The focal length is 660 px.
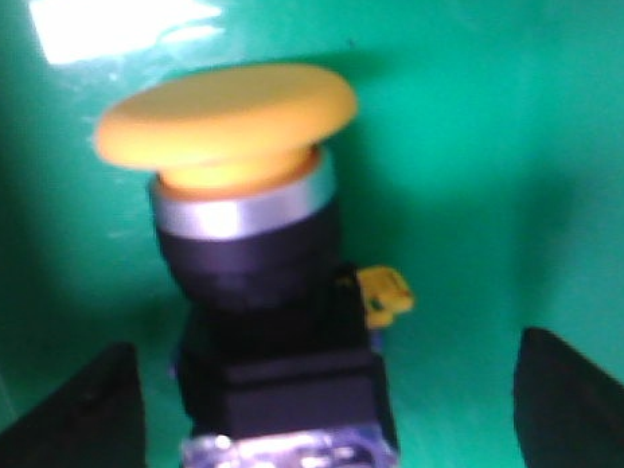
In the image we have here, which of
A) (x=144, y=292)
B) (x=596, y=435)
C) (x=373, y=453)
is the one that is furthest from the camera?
(x=144, y=292)

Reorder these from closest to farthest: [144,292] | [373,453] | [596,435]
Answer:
[596,435] → [373,453] → [144,292]

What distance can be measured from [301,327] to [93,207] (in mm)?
48

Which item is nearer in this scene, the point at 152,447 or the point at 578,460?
the point at 578,460

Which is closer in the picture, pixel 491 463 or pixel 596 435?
pixel 596 435

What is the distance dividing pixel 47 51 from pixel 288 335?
0.211 ft

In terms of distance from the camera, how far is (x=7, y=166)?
12.2 centimetres

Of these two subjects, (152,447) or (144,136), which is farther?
(152,447)

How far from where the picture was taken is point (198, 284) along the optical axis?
10.0cm

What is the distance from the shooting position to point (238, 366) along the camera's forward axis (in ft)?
0.34

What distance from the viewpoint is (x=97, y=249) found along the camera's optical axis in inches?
5.05

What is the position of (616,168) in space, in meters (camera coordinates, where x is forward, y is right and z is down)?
(0.125, 0.058, -0.012)

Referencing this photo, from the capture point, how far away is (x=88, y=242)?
0.13 meters

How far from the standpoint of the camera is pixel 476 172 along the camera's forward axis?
12.5 centimetres

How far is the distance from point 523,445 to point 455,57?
68mm

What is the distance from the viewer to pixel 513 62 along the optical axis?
11.8 centimetres

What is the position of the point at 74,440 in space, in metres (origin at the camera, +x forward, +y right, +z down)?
(0.088, -0.031, 0.027)

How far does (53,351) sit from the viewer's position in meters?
0.14

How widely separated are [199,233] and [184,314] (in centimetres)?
4.1

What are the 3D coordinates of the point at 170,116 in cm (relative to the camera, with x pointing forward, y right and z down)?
(9.3, -2.0, -1.6)

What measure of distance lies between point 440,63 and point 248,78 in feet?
0.12

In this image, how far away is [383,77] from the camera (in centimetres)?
11.8

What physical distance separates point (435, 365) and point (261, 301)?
2.08 inches
